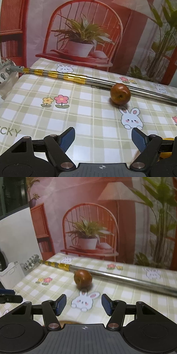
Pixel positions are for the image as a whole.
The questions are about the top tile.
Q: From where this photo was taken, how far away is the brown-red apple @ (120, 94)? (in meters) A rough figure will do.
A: I'd say 0.37 m.
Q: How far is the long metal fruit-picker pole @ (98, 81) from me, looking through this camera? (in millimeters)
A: The long metal fruit-picker pole @ (98, 81) sits about 438 mm away.
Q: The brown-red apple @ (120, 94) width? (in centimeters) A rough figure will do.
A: 7 cm wide.
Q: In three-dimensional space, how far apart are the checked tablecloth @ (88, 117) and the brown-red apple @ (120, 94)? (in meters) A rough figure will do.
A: Best guess: 0.12 m.
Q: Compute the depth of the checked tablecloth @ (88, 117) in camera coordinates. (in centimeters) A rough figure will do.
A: Somewhere near 32 cm.
